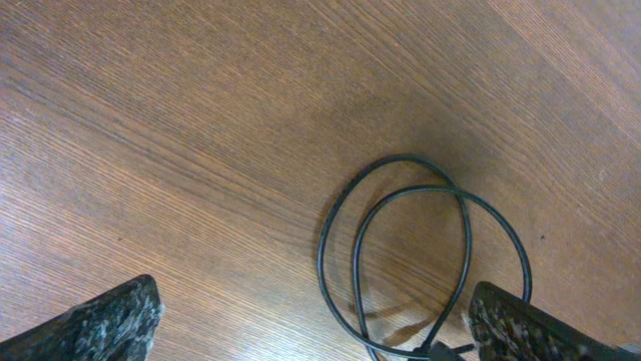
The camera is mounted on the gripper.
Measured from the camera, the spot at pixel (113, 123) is 22.7 centimetres away.
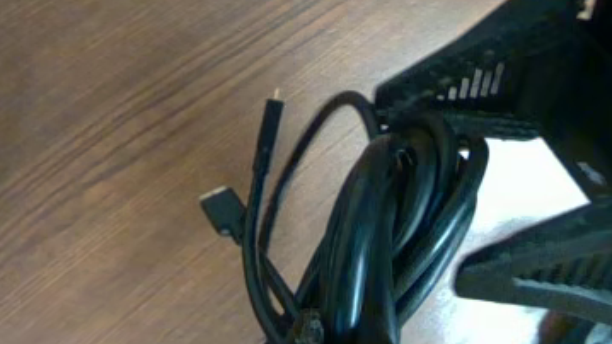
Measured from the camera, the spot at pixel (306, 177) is 38.0 centimetres away.
